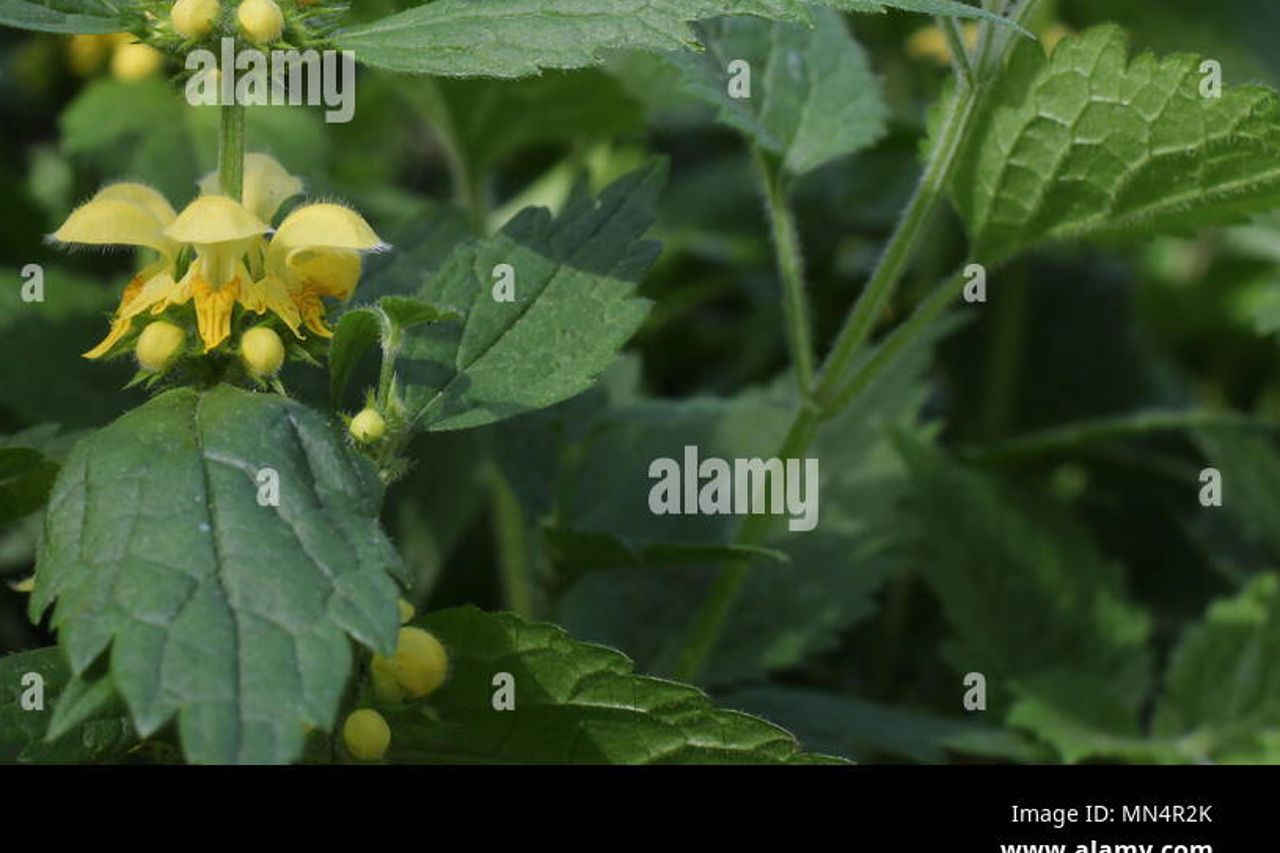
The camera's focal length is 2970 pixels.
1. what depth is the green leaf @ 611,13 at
Around 27.9 cm.
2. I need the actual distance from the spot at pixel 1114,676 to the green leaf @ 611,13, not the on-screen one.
Around 14.3 cm.
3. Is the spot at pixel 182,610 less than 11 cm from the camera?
No.
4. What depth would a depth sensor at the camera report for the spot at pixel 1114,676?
Around 37.3 cm.
